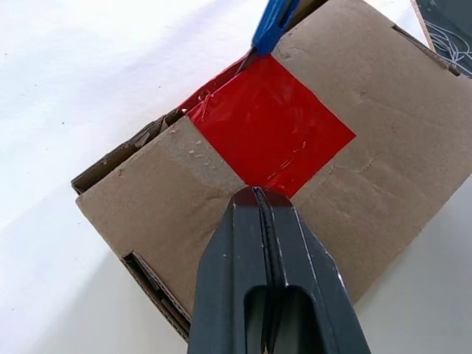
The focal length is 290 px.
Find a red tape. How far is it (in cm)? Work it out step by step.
Position in the image: (269, 125)
Edge pixels: (228, 83), (314, 173)
Size in the image = sqrt((314 - 228)^2 + (173 - 83)^2) = 124 px
Physical size: about 5.0 cm
Depth = focal length * physical size / size in the image = 290 * 5.0 / 124 = 11.7 cm
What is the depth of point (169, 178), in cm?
10.3
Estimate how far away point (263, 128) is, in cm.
11.3
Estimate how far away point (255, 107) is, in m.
0.115
